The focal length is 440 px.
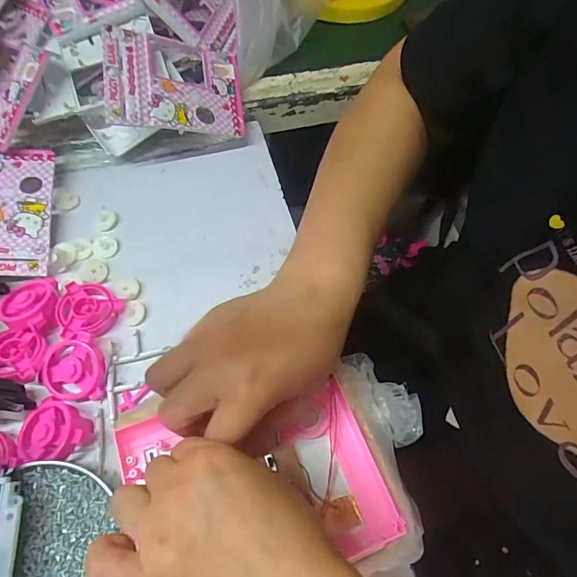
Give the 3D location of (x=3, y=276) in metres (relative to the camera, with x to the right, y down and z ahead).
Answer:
(-0.256, -0.011, 0.392)

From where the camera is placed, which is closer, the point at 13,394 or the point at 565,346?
the point at 565,346

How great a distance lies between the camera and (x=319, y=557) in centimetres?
20.0

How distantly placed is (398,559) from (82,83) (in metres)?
0.538

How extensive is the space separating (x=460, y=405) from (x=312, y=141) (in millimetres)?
367

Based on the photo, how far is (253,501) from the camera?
0.215 m

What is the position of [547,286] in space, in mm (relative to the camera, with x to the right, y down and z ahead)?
(134, -1, 225)

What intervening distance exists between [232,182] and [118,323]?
19.2 centimetres

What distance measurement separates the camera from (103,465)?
1.104 feet

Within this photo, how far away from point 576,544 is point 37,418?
43.8cm

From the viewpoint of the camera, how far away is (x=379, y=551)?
0.905 feet

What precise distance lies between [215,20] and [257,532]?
0.538m

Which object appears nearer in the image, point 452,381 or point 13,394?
point 13,394

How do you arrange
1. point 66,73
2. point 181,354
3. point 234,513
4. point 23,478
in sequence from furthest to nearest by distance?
1. point 66,73
2. point 23,478
3. point 181,354
4. point 234,513

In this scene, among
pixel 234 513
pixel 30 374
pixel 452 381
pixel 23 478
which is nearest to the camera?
pixel 234 513

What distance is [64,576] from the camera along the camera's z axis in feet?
0.962

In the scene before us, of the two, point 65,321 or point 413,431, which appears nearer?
point 413,431

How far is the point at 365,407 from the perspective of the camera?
12.82 inches

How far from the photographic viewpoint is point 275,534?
0.206 metres

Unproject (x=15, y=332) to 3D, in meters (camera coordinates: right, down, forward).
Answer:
(-0.231, 0.037, 0.368)

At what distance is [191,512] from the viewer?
211 millimetres

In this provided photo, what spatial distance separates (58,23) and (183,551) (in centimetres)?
50.9

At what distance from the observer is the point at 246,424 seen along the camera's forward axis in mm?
242
